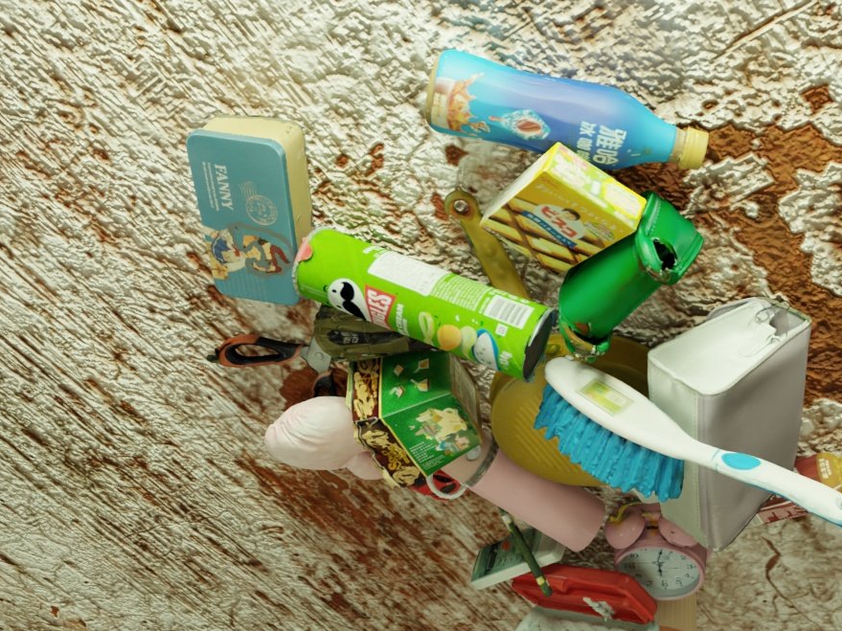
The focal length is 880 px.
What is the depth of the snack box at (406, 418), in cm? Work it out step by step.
Opposite edges: (346, 403), (479, 403)
Actual size parallel to the image plane ≈ 13.4 cm
Size in the image = 479 − 346 = 133 px
Depth = focal length × actual size / size in the image = 880 × 13.4 / 133 = 88.7 cm
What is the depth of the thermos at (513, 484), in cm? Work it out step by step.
Opposite edges: (461, 456), (597, 535)
Actual size parallel to the image plane ≈ 17.2 cm
Size in the image = √((597 − 461)² + (535 − 456)²) = 157 px
Depth = focal length × actual size / size in the image = 880 × 17.2 / 157 = 96.4 cm
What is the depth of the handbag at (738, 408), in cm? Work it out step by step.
Opposite edges: (740, 299), (714, 549)
Actual size parallel to the image plane ≈ 23.3 cm
Size in the image = √((740 − 714)² + (549 − 299)²) = 251 px
Depth = focal length × actual size / size in the image = 880 × 23.3 / 251 = 81.7 cm
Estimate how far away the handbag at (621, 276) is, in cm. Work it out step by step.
Opposite edges: (684, 217), (563, 340)
Actual size parallel to the image plane ≈ 14.6 cm
Size in the image = √((684 − 563)² + (340 − 217)²) = 173 px
Depth = focal length × actual size / size in the image = 880 × 14.6 / 173 = 74.3 cm
